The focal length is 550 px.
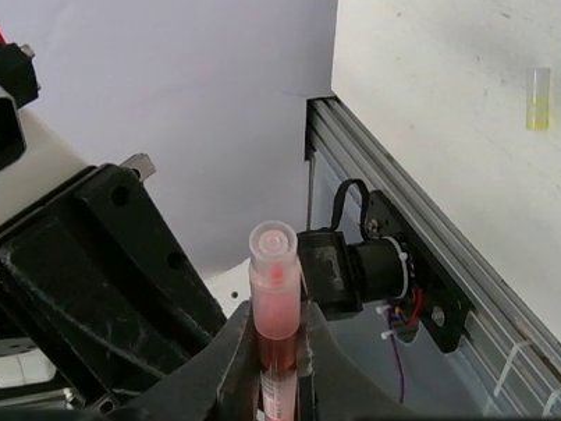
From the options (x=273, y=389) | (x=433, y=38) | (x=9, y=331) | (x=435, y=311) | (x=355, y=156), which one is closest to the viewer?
(x=273, y=389)

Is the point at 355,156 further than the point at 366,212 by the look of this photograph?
Yes

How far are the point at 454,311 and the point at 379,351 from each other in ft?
0.73

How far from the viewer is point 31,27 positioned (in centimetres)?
63.7

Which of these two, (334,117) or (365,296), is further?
(334,117)

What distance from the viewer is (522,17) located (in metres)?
0.36

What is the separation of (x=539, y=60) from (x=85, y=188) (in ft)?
0.97

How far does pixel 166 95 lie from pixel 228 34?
112 mm

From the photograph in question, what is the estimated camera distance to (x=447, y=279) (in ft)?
1.60

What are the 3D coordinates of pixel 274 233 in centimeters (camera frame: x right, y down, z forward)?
(-0.1, 0.5, 12.2)

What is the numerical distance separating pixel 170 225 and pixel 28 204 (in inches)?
24.96

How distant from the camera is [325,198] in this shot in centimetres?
81.1

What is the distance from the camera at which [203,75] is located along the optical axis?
0.72 meters

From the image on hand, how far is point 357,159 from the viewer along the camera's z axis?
66.8 cm

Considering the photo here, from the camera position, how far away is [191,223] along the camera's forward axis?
84.4cm

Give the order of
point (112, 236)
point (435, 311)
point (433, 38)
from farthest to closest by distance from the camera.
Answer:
point (435, 311), point (433, 38), point (112, 236)

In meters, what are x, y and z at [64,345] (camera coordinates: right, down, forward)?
(-0.085, 0.053, 0.215)

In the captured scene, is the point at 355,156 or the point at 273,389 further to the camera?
the point at 355,156

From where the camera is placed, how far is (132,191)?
0.693ft

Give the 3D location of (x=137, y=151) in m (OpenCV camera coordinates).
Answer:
(-0.193, -0.079, 0.755)

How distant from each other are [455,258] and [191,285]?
0.33 metres

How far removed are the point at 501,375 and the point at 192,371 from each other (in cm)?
40.4

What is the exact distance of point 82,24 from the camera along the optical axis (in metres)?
0.65
